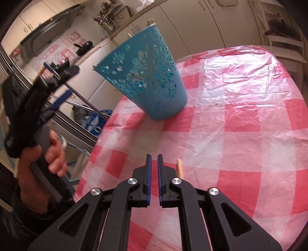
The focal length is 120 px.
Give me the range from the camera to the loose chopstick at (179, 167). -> 16.0 centimeters
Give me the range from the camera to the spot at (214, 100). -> 18.8 centimeters
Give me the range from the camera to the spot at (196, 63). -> 28.3 centimeters
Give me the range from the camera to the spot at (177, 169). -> 16.0 centimeters
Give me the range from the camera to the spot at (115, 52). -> 12.2 centimeters
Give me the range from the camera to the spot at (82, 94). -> 97.2 centimeters
